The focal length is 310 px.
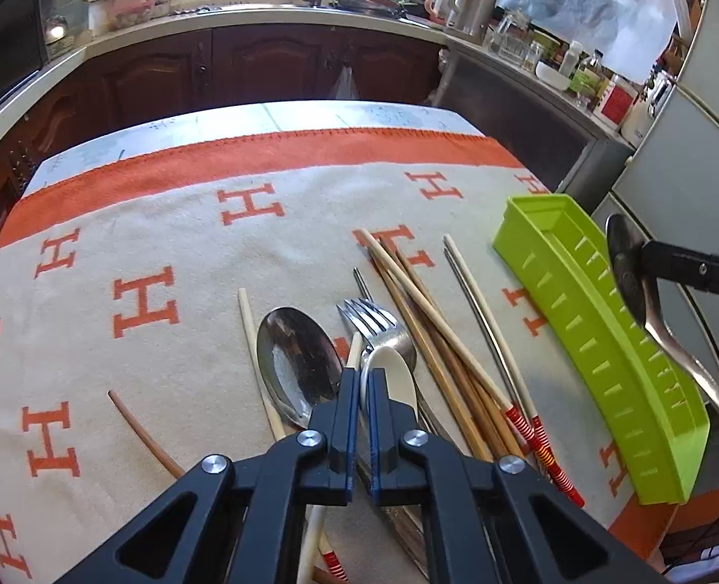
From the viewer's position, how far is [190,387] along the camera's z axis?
0.133 metres

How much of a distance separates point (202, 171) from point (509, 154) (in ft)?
1.306

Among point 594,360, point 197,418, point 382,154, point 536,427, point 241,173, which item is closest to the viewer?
point 197,418

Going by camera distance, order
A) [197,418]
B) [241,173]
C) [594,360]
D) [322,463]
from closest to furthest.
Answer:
[322,463], [197,418], [594,360], [241,173]

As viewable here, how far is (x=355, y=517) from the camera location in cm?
11.3

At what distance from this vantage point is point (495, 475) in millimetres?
60

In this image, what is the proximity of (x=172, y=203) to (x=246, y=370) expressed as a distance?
14.8 centimetres

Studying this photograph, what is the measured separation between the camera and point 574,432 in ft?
0.509

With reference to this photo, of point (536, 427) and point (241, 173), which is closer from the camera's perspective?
point (536, 427)

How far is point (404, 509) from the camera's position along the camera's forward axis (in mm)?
116

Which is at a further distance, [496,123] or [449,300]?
[496,123]

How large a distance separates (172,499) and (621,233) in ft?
0.636

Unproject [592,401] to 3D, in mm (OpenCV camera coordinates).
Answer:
(172, 82, 173)

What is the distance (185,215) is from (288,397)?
0.508ft

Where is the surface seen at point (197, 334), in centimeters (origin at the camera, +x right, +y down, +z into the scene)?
(-8.7, 2.2, 15.0)

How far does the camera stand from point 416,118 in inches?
15.30

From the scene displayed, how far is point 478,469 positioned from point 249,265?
6.44 inches

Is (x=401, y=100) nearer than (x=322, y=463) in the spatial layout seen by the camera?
No

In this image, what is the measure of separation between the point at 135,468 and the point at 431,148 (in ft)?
1.268

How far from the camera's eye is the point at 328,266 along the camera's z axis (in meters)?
0.193

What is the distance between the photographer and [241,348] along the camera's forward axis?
5.95 inches

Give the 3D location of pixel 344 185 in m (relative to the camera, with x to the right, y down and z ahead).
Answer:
(-0.013, -0.088, 0.247)

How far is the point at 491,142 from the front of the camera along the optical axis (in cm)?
39.7
